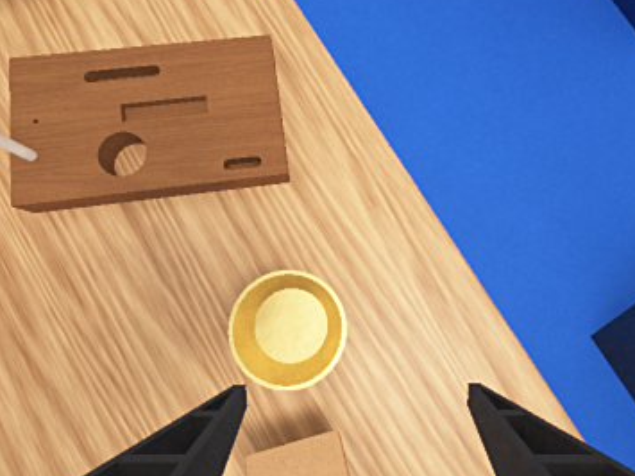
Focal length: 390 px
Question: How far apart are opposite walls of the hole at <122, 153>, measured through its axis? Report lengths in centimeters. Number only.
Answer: 3.8

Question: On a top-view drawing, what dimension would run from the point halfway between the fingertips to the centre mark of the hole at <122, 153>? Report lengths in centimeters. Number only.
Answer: 22.6

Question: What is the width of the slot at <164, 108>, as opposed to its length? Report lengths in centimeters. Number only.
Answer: 1.6

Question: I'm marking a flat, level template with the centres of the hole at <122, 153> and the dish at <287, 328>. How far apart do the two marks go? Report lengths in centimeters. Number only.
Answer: 19.6

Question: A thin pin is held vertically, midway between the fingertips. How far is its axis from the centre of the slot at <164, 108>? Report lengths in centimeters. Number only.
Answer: 23.4

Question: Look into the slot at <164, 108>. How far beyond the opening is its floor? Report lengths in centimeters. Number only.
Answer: 0.8

